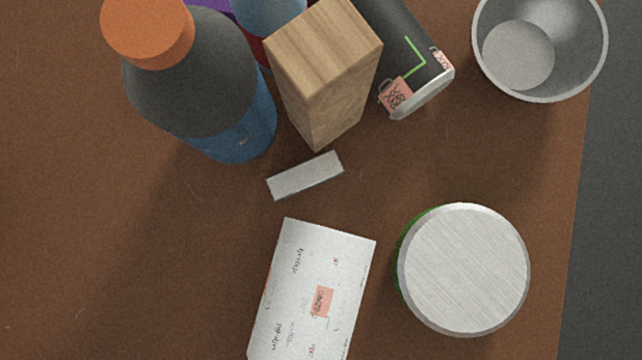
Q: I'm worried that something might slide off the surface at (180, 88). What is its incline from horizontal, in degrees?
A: 64
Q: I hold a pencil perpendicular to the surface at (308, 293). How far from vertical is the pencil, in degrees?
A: 6
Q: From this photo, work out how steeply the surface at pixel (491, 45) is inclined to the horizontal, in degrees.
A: 0
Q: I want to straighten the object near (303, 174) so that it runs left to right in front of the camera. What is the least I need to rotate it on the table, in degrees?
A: 24
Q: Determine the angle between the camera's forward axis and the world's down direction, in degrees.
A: 5
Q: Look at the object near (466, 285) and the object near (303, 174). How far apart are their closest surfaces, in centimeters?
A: 5.7
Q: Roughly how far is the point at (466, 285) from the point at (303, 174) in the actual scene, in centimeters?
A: 12.7
